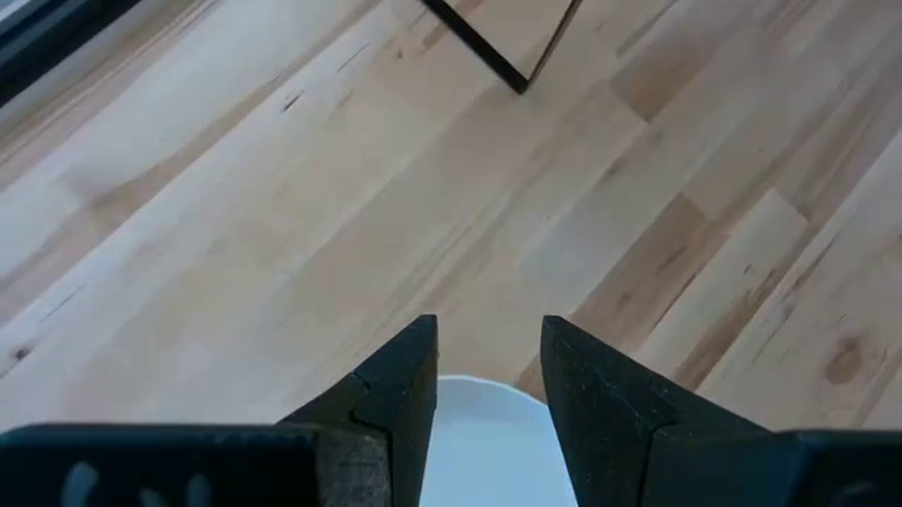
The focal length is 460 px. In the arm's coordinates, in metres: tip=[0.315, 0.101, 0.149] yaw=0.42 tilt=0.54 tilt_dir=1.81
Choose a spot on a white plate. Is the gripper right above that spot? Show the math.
White plate: pixel (496, 465)
Going straight down, the gripper lands at: (443, 339)
Offset right in the image ~ 0.031 m
Offset up in the image ~ -0.071 m
Image right, in the arm's axes = (cos(yaw), sin(yaw)) = (cos(0.42), sin(0.42)) = (0.913, 0.408)
Image up, in the arm's axes = (-sin(yaw), cos(yaw)) = (-0.408, 0.913)
Move = offset right * image right + offset up * image up = 0.031 * (0.913, 0.408) + (-0.071) * (-0.408, 0.913) = (0.057, -0.052) m
New position = tip + move = (0.315, 0.101) + (0.057, -0.052) = (0.372, 0.049) m
Length of the move = sqrt(0.057**2 + (-0.052)**2) = 0.077 m
Lined up (within 0.02 m)? 0.077 >= 0.02, so no
